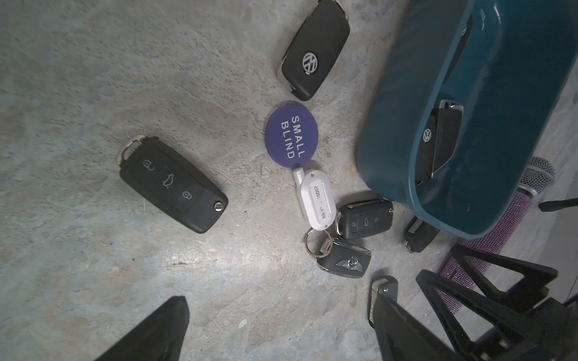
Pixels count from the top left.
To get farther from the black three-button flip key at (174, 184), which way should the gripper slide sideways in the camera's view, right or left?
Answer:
right
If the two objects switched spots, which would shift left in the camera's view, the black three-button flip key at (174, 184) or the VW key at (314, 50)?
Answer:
the VW key
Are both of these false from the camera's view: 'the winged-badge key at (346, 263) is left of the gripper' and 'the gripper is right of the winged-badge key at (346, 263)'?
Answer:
yes
